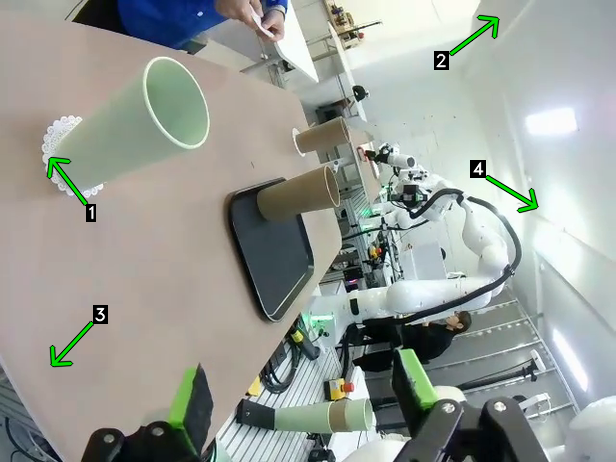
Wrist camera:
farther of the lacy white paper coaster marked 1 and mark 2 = mark 2
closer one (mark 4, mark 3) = mark 3
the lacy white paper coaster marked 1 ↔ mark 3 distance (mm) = 202
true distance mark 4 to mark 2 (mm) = 2241
